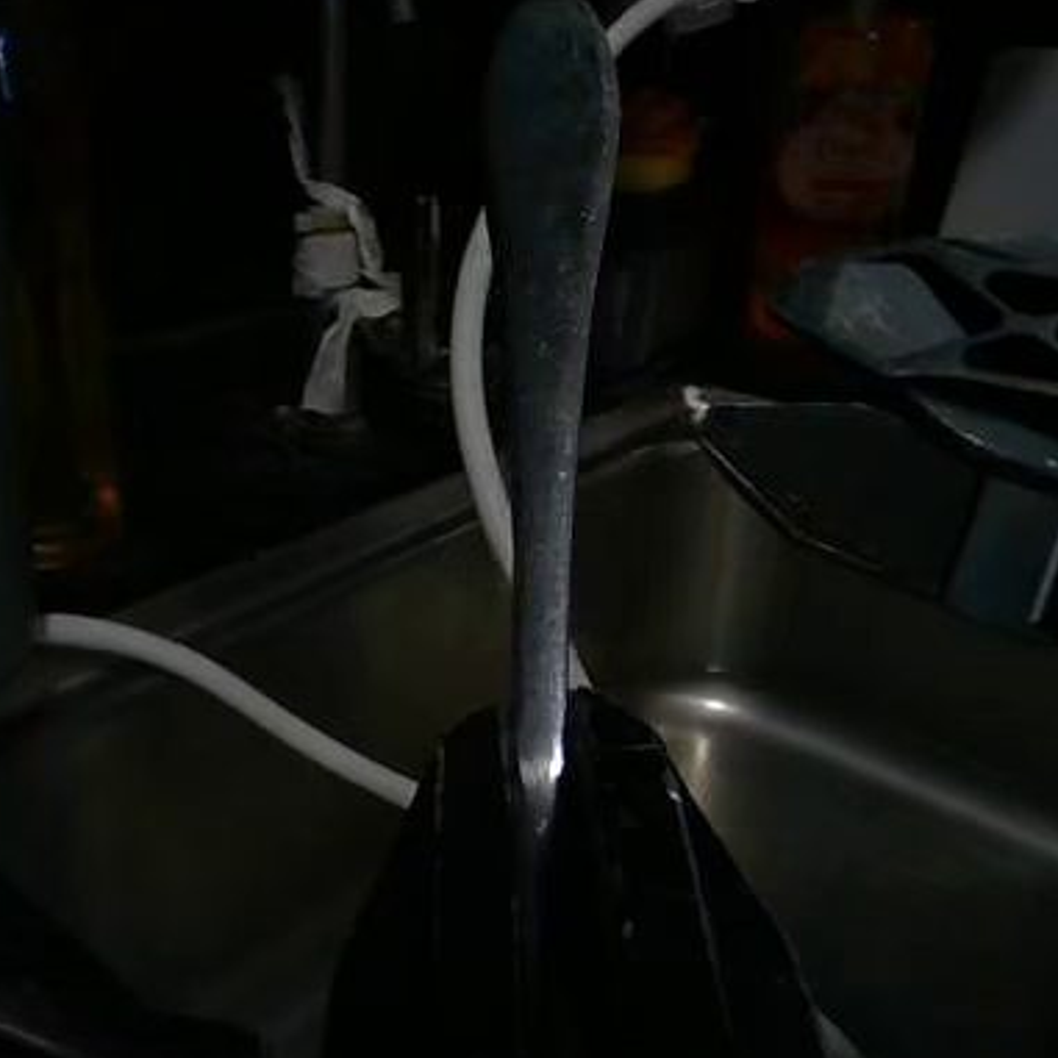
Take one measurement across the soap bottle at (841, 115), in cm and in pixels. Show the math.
True span ~ 7.5 cm
Opposite edges: (787, 104), (915, 130)
Span in the image = sqrt((915 - 787)**2 + (130 - 104)**2) = 131 px
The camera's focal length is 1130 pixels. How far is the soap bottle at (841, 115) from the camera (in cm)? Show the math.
Distance = focal length * true span / span in the image = 1130 * 7.5 / 131 = 64.7 cm
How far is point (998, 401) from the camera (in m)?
0.112
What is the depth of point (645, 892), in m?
0.076
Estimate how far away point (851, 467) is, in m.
0.150
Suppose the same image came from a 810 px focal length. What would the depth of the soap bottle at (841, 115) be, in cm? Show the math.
Distance = focal length * true span / span in the image = 810 * 7.5 / 131 = 46.4 cm
